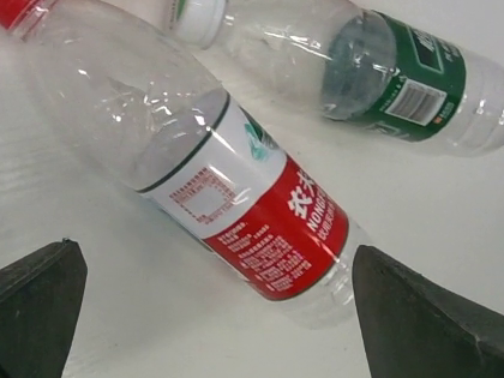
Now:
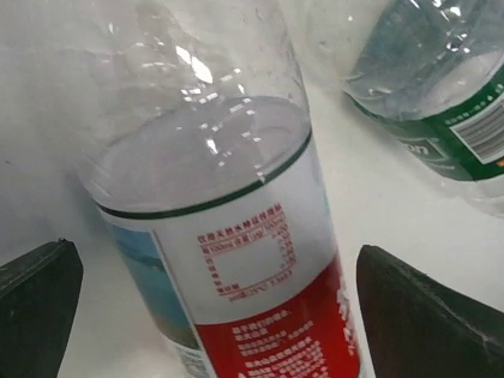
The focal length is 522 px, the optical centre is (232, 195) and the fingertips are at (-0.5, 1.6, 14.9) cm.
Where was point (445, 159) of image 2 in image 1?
[398, 130]
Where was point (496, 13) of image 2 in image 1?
[378, 35]
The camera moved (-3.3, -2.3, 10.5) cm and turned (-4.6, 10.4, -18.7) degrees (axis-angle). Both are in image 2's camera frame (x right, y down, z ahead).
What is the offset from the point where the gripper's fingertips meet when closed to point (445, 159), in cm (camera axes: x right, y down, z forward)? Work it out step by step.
Match in image 1: (398, 130)
Lens distortion: small
With the camera's turn undone = (398, 130) rotated by (4.6, -10.4, 18.7) degrees = (319, 131)
Parallax in x = 319 − 445 = -126 px
Pixels from centre = 319 − 232 = 87 px
Depth = (focal length × move right − pixels from centre × move ahead) / parallax = (522 × (-3.3) − 87 × 10.5) / (-126) = (-1722.6 − 913.5) / (-126) = -2636.1 / (-126) = 20.9 cm
Right of the camera = (x − centre x) × depth / focal length = (445 − 232) × 20.9 / 522 = 8.5 cm
Down from the camera = (y − centre y) × depth / focal length = (159 − 195) × 20.9 / 522 = -1.4 cm
From the fingertips = (right, down, depth) − fingertips = (8.5, -1.4, 20.9) − (-0.5, 1.6, 14.9) = (9.0, -3.0, 6.0) cm
Between the fingers? no
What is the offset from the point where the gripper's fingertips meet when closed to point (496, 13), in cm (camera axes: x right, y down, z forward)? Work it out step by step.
Match in image 1: (378, 35)
Lens distortion: small
With the camera's turn undone = (378, 35) rotated by (4.6, -10.4, 18.7) degrees = (332, 36)
Parallax in x = 332 − 496 = -164 px
Pixels from centre = 332 − 232 = 100 px
Depth = (focal length × move right − pixels from centre × move ahead) / parallax = (522 × (-3.3) − 100 × 10.5) / (-164) = (-1722.6 − 1050) / (-164) = -2772.6 / (-164) = 16.9 cm
Right of the camera = (x − centre x) × depth / focal length = (496 − 232) × 16.9 / 522 = 8.5 cm
Down from the camera = (y − centre y) × depth / focal length = (13 − 195) × 16.9 / 522 = -5.9 cm
From the fingertips = (right, down, depth) − fingertips = (8.5, -5.9, 16.9) − (-0.5, 1.6, 14.9) = (9.0, -7.5, 2.0) cm
Between the fingers? no
